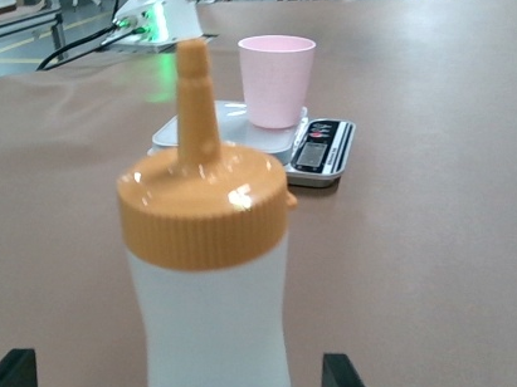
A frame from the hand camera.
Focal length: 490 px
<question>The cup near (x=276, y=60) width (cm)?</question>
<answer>Around 6.6 cm.</answer>
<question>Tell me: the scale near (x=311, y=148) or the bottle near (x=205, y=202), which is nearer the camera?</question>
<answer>The bottle.</answer>
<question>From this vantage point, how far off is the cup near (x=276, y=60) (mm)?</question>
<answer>Around 460 mm.</answer>
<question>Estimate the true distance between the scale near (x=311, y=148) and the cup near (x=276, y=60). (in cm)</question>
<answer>Around 9.8 cm.</answer>
